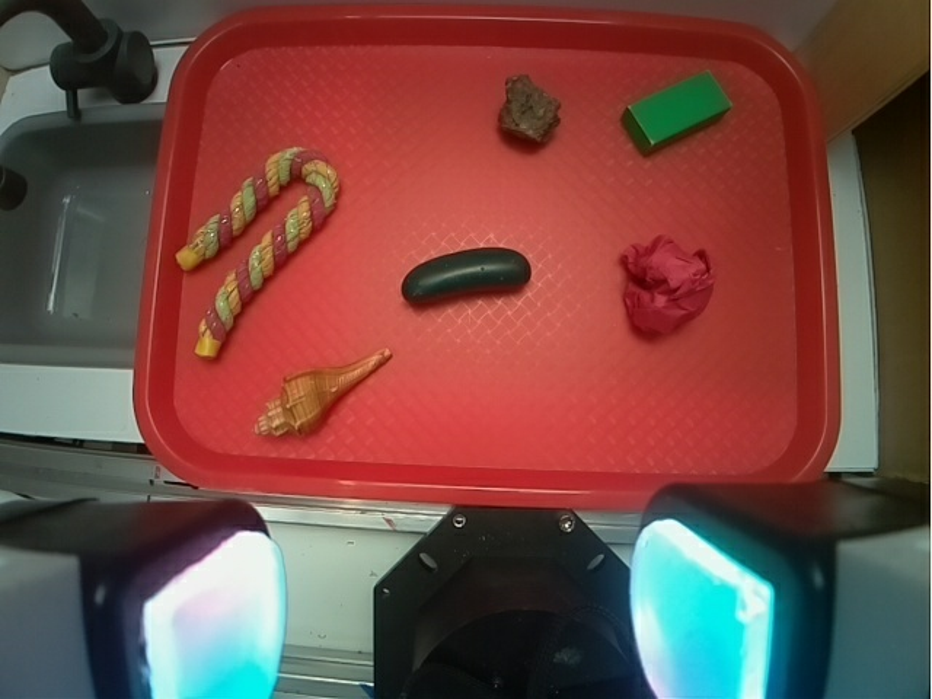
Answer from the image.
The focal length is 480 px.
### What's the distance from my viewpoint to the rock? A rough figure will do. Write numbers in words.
twenty-eight centimetres

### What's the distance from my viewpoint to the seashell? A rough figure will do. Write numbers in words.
twenty-seven centimetres

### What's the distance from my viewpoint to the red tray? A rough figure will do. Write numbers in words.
thirty centimetres

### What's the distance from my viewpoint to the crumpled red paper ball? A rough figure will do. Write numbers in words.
twenty-five centimetres

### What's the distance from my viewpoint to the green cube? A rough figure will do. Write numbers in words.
twenty-eight centimetres

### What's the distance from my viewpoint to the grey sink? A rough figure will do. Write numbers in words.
thirty-one centimetres

